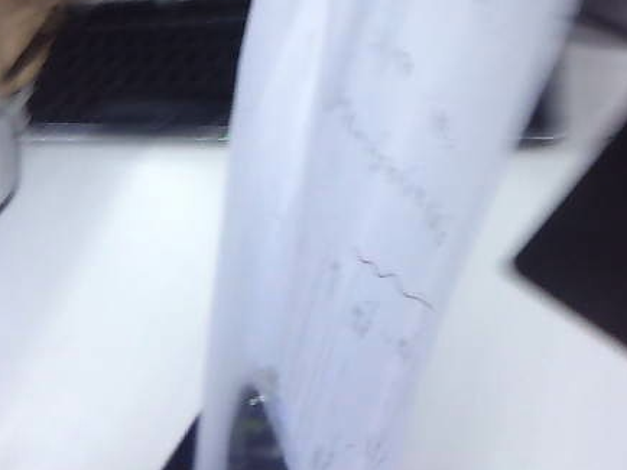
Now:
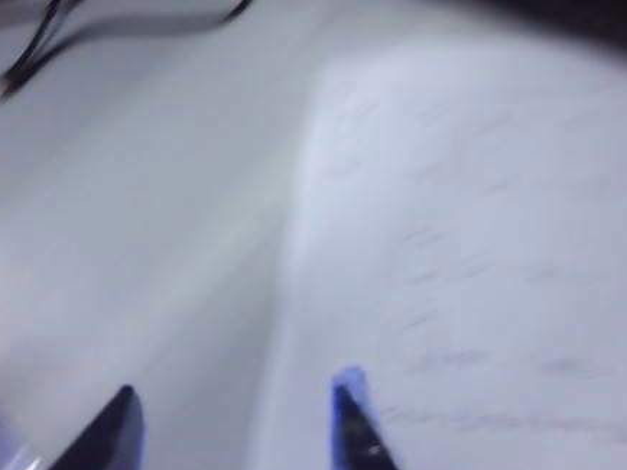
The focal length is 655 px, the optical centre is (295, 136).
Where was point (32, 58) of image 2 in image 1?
out of view
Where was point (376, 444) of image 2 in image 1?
on the gripper
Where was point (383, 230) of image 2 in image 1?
[135, 330]
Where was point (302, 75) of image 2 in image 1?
[60, 239]
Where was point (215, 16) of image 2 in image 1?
out of view
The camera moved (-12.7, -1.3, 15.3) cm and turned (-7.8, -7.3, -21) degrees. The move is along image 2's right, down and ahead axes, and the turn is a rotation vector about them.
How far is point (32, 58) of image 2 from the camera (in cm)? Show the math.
Same point in image 1: out of view, so can't triangulate
Depth by eye ≈ 42.7 cm
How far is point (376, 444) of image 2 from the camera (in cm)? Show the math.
Same point in image 1: it moves with the camera, so can't triangulate
Depth by eye ≈ 8.5 cm
